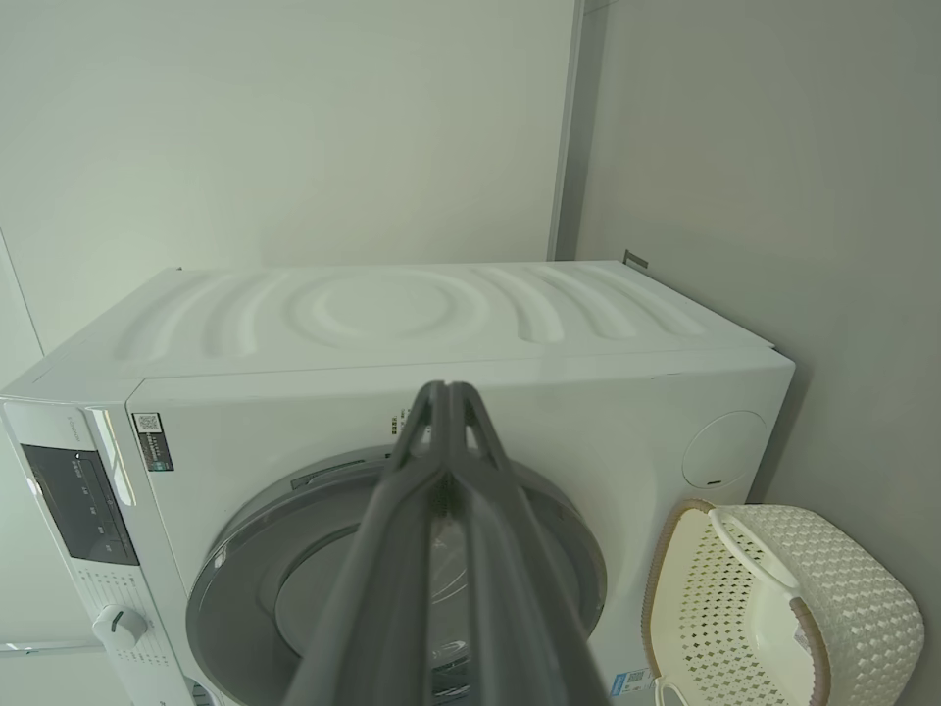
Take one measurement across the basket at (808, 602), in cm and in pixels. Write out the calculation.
Real span ≈ 27.1 cm
Edge pixels: (644, 602), (915, 602)
Span in pixels = 915 - 644 = 271 px
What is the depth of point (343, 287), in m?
0.682
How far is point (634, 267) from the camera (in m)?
0.868
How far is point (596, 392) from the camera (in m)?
0.480
